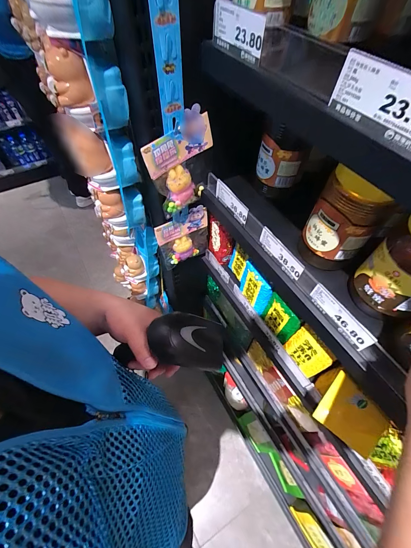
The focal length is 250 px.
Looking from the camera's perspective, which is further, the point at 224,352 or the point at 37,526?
the point at 224,352

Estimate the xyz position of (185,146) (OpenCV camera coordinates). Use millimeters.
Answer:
(-33, -215, 424)

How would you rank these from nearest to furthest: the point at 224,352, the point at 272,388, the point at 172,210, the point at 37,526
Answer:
1. the point at 37,526
2. the point at 172,210
3. the point at 272,388
4. the point at 224,352

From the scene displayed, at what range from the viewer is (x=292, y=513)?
0.935 m

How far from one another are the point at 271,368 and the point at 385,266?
42.5 centimetres

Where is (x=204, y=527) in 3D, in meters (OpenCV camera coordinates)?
(-0.005, 1.040, 1.032)

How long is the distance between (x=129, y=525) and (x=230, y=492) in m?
1.100

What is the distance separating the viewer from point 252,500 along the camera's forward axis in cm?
107.1

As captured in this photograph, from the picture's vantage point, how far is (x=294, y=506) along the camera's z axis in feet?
3.031

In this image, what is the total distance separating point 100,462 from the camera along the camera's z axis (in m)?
0.241

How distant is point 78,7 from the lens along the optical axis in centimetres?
29.4

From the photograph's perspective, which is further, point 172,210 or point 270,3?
point 172,210

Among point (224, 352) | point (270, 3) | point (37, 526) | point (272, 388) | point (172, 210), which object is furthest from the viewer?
point (224, 352)

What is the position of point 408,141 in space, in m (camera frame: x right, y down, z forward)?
(0.150, -0.098, 0.186)

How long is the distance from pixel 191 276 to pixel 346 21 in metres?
0.687

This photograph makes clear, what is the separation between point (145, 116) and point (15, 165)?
7.075 feet

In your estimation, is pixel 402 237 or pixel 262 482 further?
pixel 262 482

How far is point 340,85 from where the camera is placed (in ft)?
0.683

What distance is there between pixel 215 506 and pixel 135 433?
1.119 m

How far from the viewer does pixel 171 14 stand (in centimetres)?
29.3

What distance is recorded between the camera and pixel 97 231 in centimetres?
185.2

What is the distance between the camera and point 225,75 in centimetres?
30.7

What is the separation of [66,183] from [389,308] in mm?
2131
